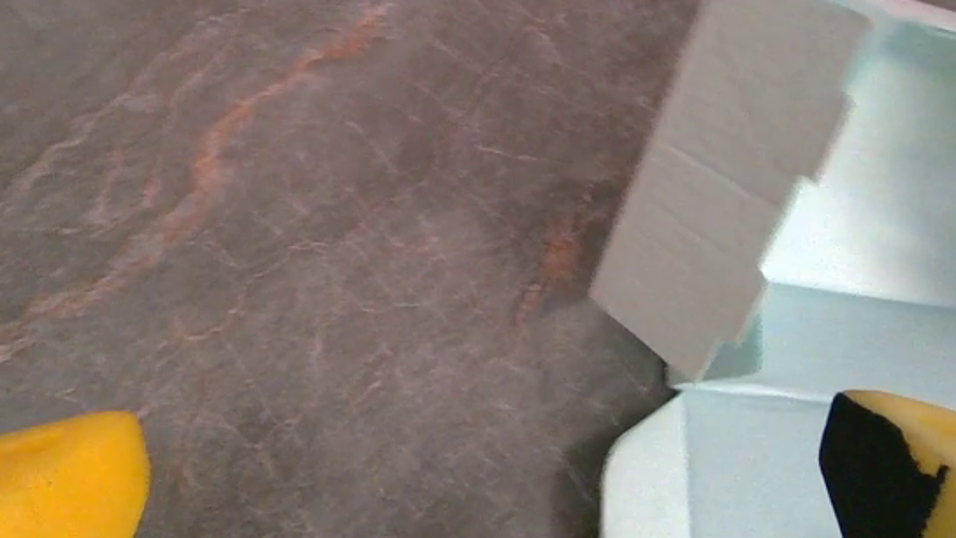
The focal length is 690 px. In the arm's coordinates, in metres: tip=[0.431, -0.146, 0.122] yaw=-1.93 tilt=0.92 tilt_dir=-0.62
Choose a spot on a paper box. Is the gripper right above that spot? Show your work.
Paper box: at (830, 224)
Spot straight below the gripper: (362, 458)
Gap right in the picture: about 0.151 m
Gap up in the picture: about 0.073 m
Picture right, in the arm's axes = (cos(yaw), sin(yaw)) = (cos(-1.93), sin(-1.93)) = (-0.352, -0.936)
Picture up, in the arm's axes = (-sin(yaw), cos(yaw)) = (0.936, -0.352)
Move = gap right * picture right + gap up * picture up = 0.151 * (-0.352, -0.936) + 0.073 * (0.936, -0.352) = (0.015, -0.167) m
Target = tip + move = (0.431, -0.146) + (0.015, -0.167) = (0.446, -0.313) m
Distance to move = sqrt(0.015^2 + (-0.167)^2) = 0.168 m
Lined up (within 0.02 m)? 0.168 >= 0.02, so no
